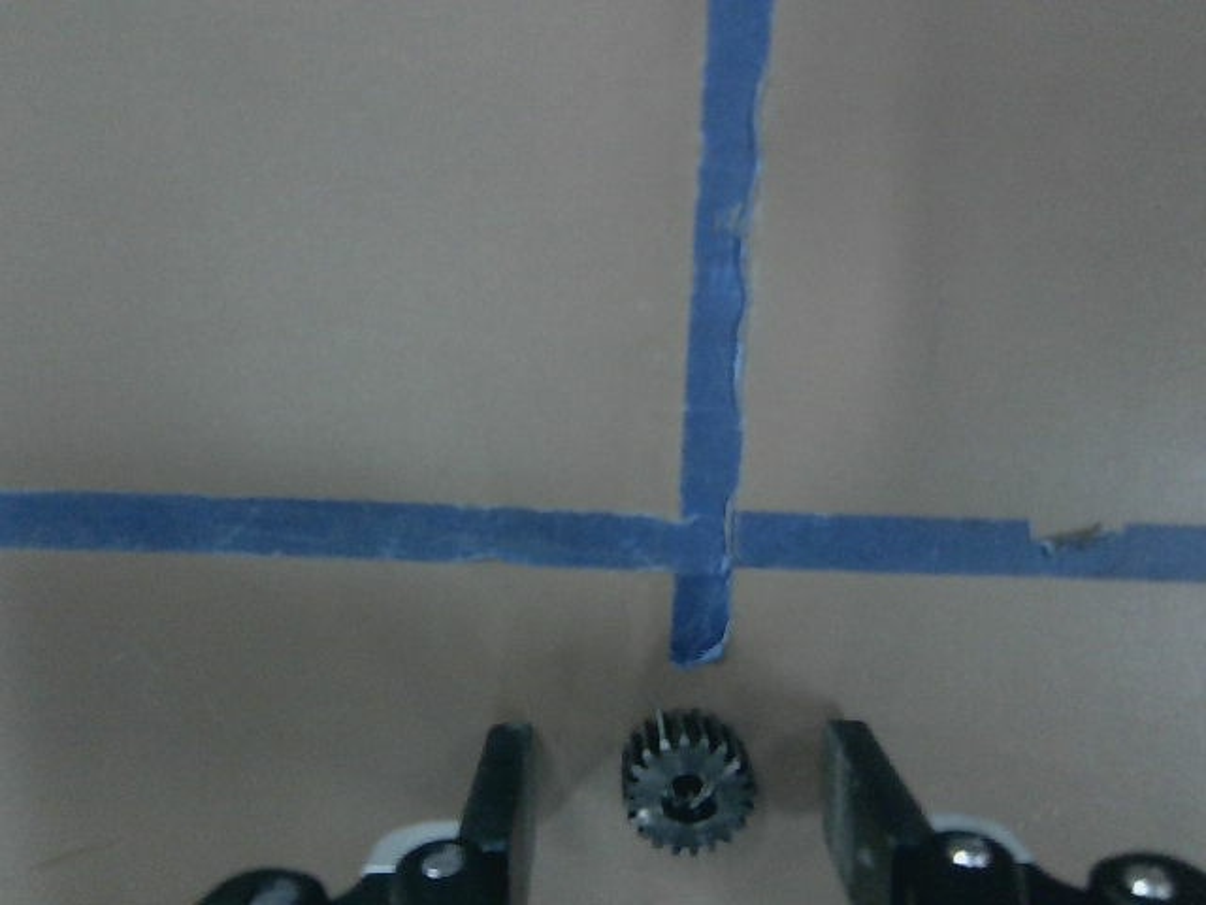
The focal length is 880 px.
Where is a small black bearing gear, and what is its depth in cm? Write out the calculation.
Position in the image: (688, 777)
Endpoints: (688, 711), (688, 849)
Apparent span = 849 - 711 = 138 px
Physical span ≈ 2.6 cm
Depth = focal length * physical span / apparent span = 880 * 2.6 / 138 = 16.6 cm
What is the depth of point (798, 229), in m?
0.141
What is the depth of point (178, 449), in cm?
14.8
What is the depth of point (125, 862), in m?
0.164
